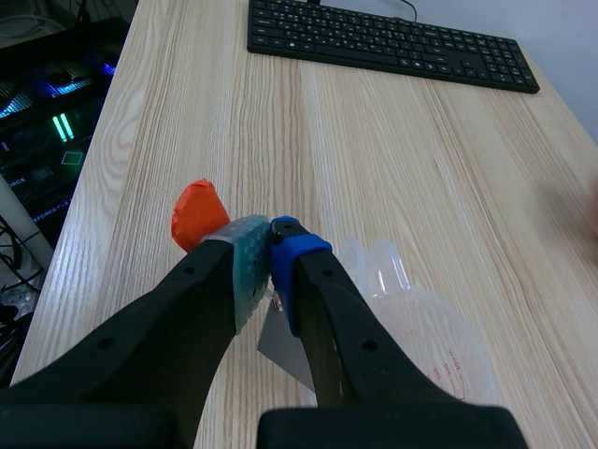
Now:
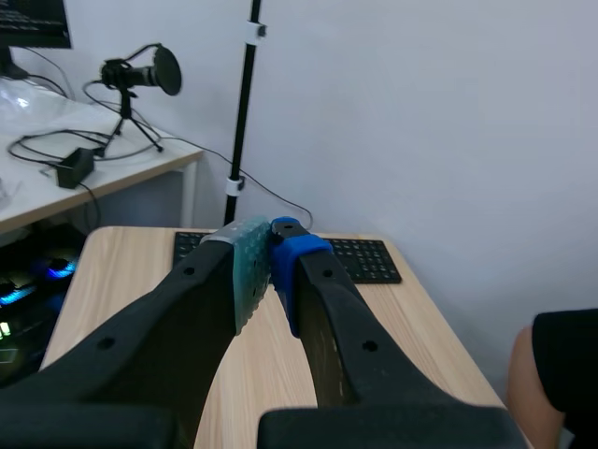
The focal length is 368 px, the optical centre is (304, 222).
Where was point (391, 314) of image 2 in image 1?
[525, 125]
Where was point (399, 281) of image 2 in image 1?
[536, 90]
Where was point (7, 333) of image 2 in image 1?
[69, 130]
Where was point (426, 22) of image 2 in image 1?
out of view
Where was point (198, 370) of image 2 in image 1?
on the gripper
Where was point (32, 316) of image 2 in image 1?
[92, 115]
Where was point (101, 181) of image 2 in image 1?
out of view
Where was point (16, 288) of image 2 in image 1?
[71, 79]
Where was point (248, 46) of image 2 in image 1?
out of view
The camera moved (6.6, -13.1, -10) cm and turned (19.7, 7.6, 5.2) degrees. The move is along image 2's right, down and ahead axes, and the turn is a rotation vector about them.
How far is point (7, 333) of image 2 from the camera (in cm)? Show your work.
Same point in image 1: (69, 130)
Lens distortion: too large to triangulate
Estimated depth ≈ 77.1 cm
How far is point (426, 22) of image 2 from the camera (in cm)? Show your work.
Same point in image 1: out of view, so can't triangulate
Estimated depth ≈ 60.8 cm
